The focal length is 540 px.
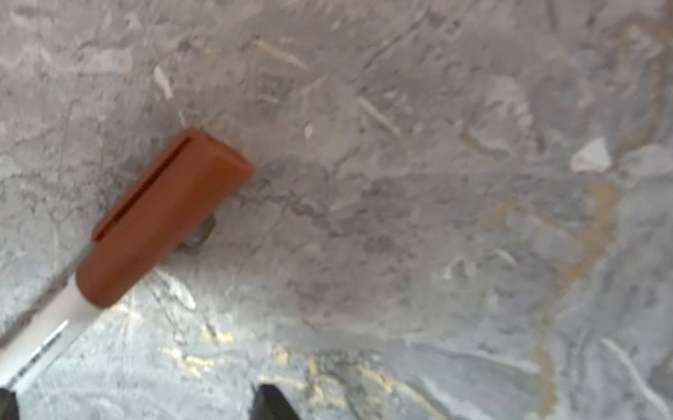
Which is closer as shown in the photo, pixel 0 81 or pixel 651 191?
pixel 0 81

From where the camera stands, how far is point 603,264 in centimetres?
12.3

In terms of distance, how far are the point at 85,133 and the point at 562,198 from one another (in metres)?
0.090

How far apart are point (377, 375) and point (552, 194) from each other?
47 mm

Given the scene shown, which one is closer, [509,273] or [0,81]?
[0,81]

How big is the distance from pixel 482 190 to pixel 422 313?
2.6 centimetres

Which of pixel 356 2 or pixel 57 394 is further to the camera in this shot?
pixel 57 394

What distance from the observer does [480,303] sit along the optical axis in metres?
0.124

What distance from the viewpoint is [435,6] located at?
0.103 m

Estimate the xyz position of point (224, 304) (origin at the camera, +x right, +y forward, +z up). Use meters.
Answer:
(-0.024, 0.118, -0.019)

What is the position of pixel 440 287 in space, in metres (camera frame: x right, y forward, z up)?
(0.018, 0.122, -0.013)

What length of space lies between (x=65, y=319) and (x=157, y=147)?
0.043 m

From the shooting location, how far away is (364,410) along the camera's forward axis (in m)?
0.130

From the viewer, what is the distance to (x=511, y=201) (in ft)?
0.385

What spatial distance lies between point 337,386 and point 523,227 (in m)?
0.047

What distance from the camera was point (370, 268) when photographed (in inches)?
4.69

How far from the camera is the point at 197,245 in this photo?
11.3 centimetres

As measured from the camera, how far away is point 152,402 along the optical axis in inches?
4.94

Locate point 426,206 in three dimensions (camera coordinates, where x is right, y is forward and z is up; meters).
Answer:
(0.015, 0.116, 0.001)

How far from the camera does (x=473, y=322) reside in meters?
0.125

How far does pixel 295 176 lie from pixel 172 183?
0.025 metres
